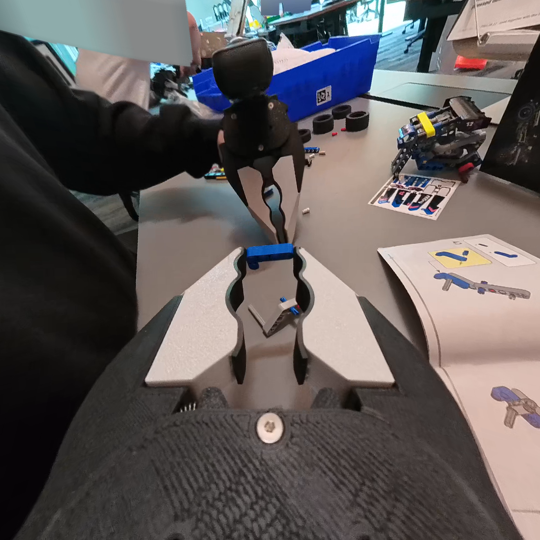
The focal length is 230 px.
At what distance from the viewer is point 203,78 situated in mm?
835

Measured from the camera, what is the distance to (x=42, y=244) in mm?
185

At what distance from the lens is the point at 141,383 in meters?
0.062

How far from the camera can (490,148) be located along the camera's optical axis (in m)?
0.264

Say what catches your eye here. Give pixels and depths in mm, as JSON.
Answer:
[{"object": "grey tabletop", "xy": [336, 233], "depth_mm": 275}, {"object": "blue L-shaped beam", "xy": [269, 252], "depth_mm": 144}, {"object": "sticker sheet", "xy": [413, 197], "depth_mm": 286}, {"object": "open instruction booklet", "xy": [467, 306], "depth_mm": 162}, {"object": "half-built blue car", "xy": [438, 140], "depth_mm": 284}, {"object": "blue bin", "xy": [321, 76], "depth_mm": 508}]

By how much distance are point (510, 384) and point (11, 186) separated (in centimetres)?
37.6

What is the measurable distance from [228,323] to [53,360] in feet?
0.549

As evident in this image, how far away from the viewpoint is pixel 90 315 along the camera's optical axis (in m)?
0.203

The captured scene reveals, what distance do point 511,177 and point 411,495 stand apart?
0.358 meters

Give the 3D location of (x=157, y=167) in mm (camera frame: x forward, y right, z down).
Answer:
(338, -168, -152)

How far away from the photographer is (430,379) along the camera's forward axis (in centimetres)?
6.3

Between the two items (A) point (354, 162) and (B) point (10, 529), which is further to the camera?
(A) point (354, 162)

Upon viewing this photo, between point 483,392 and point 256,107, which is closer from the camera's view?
point 483,392

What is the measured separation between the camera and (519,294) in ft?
0.522

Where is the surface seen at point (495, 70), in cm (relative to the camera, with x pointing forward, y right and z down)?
(215.8, 215.0, -190.1)

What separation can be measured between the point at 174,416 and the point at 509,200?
0.361 meters

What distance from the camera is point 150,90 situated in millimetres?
952

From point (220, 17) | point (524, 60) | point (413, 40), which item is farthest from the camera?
point (220, 17)
